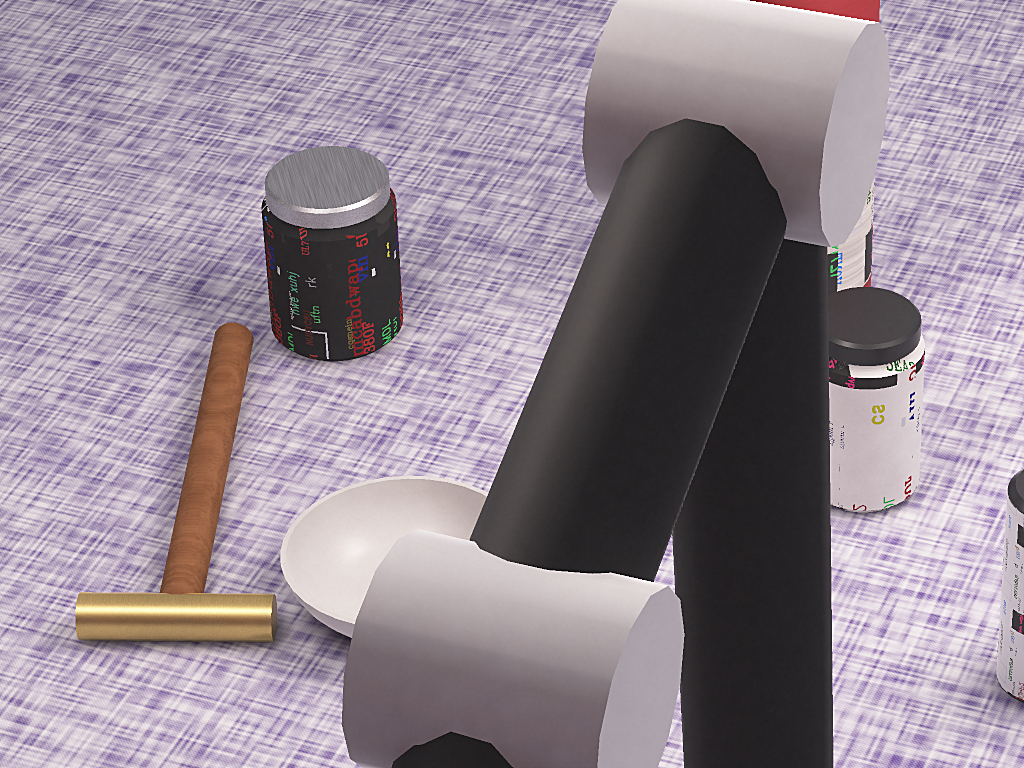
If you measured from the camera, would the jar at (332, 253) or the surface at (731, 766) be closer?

Should be the surface at (731, 766).

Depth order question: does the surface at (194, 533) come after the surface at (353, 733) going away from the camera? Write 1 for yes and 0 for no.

1

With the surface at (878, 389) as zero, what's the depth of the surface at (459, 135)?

0.42 metres farther.

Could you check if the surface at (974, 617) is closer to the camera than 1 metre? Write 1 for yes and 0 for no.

0

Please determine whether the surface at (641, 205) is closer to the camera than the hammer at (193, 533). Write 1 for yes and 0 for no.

1

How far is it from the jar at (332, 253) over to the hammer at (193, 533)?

0.22 metres or so.

